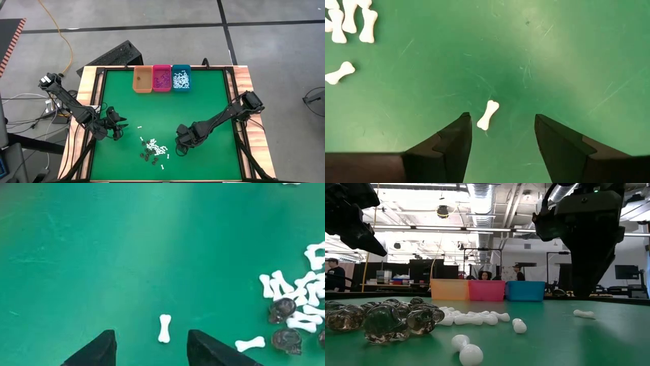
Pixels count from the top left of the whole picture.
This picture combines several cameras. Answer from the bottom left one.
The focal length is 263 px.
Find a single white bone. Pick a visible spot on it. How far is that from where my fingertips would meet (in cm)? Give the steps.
Where the fingertips would meet: pixel (152, 341), depth ≈ 11.0 cm
Single white bone: pixel (165, 328), depth ≈ 22.9 cm
Ahead = object depth - fingertip depth = 22.9 - 11.0 = 11.9 cm
Right of the fingertips ≈ 2.3 cm
Down from the fingertips ≈ 0.9 cm
Distance = √(ahead² + right² + down²) = √(11.9² + 2.3² + 0.9²) = 12.2 cm
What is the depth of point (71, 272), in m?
0.26
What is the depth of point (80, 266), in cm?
25.9
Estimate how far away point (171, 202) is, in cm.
31.9
